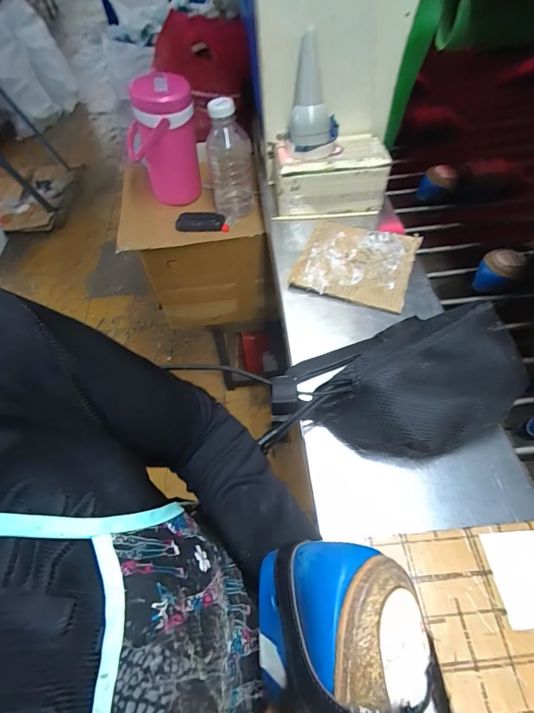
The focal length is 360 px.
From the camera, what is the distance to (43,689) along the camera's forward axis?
132mm

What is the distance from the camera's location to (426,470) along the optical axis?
0.411 meters

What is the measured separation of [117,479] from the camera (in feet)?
0.640

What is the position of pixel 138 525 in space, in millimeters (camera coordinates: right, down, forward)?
(-68, 89, 193)

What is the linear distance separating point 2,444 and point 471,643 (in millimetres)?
395

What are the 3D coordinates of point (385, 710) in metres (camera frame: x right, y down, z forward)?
(0.052, 0.155, 0.159)

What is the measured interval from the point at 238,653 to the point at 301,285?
46.1cm

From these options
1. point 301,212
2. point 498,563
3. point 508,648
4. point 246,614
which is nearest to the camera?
point 246,614

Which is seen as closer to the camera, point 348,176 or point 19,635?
point 19,635

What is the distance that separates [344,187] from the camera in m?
0.647

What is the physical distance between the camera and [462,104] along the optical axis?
2.941ft

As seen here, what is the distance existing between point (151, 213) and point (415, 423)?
28.37 inches

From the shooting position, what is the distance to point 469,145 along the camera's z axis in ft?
3.175

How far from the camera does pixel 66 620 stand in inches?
5.66

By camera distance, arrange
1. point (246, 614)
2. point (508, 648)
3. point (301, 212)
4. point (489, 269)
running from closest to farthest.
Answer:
1. point (246, 614)
2. point (508, 648)
3. point (489, 269)
4. point (301, 212)

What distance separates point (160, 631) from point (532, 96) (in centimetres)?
129.7

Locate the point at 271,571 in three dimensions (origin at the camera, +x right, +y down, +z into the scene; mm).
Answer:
(3, 134, 228)

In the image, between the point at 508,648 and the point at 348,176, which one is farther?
the point at 348,176

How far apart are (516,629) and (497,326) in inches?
12.07

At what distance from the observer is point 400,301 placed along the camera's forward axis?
55.1 centimetres

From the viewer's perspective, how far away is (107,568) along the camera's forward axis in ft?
0.542

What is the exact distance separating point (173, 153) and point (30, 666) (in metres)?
0.867

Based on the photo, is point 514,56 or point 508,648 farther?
point 514,56
